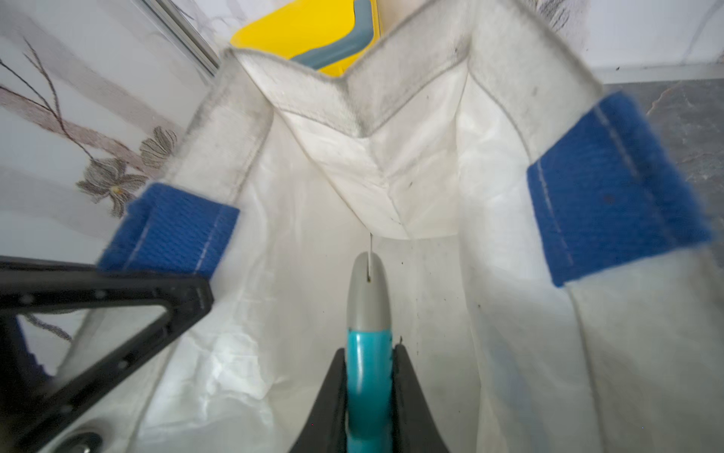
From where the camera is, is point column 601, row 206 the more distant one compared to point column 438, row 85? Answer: no
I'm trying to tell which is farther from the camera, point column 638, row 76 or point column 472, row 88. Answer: point column 638, row 76
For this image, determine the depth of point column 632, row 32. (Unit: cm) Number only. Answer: 29.8
